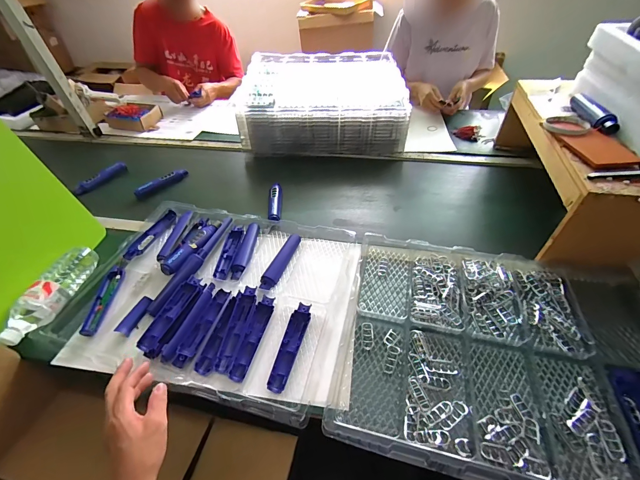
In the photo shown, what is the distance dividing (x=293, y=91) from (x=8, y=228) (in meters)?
0.849

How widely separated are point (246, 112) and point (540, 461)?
1071 mm

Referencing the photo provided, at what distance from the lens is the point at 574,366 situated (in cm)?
51.3

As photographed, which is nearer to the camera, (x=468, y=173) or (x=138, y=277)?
(x=138, y=277)

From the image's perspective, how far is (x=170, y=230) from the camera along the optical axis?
2.589 ft

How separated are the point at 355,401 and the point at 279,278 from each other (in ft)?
0.976

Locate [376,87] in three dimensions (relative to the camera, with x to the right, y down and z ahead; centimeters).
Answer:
(19.5, -52.2, 102.7)

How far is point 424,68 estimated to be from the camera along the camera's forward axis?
1250mm

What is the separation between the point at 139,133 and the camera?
3.957ft

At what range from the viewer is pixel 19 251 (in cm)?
64.3

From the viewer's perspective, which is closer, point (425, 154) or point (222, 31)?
point (425, 154)

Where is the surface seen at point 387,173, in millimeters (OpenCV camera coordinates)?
(216, -212, 954)

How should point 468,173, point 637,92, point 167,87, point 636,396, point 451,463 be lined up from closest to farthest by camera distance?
point 451,463, point 636,396, point 637,92, point 468,173, point 167,87

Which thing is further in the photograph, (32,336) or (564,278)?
(564,278)

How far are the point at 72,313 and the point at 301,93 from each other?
0.891 m

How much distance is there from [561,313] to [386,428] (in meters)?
0.404

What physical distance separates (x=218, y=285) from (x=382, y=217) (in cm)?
46.0

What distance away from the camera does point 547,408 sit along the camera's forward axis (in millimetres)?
469

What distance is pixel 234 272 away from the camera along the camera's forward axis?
68.1cm

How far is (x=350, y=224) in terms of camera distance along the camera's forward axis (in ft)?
2.642

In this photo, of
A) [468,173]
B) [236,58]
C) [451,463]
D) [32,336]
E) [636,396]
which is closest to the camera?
[451,463]

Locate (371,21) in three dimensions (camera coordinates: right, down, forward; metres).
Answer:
(0.358, -1.518, 2.076)

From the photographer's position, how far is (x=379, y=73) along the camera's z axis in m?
1.119
